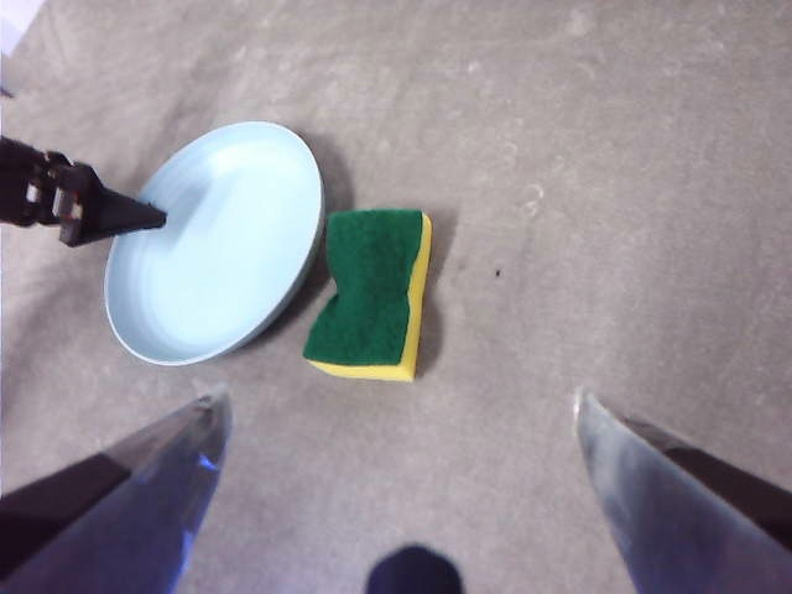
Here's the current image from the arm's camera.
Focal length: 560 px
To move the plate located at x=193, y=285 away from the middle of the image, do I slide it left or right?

left

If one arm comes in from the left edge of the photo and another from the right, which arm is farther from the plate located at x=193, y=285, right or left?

right

